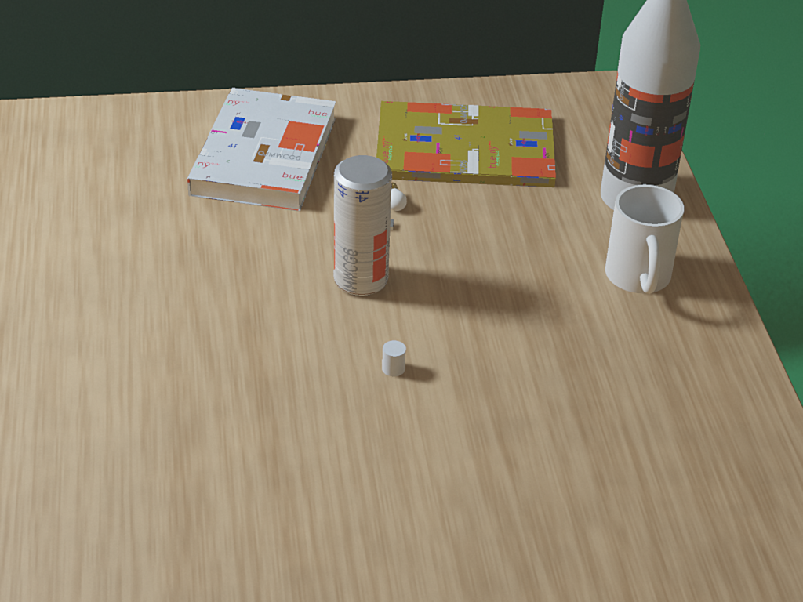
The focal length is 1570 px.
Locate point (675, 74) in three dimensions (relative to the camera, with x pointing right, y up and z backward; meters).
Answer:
(0.264, 0.219, -1.512)

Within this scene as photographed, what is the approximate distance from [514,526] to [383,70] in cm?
91.5

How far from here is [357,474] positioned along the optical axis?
1.336 meters

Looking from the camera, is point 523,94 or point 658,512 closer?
point 658,512

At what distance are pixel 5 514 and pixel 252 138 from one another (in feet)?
1.775

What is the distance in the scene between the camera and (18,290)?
4.933ft

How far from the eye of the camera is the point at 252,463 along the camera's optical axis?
52.83 inches

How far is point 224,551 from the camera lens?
4.158ft

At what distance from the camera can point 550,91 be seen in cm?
179.8

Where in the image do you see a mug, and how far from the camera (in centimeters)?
(642, 244), 149.1 centimeters

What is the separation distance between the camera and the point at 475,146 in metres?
1.688

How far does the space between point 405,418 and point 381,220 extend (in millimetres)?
193

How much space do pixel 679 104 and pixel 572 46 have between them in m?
0.559

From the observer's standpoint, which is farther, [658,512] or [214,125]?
[214,125]

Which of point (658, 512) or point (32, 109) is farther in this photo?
point (32, 109)

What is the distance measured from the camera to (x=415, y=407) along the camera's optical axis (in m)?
1.399

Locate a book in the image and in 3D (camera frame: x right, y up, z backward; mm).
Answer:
(263, 150), at (-146, 159, -1652)

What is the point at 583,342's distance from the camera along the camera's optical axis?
57.98 inches

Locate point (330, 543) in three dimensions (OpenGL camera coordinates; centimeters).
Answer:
(-5.8, -19.8, -127.7)
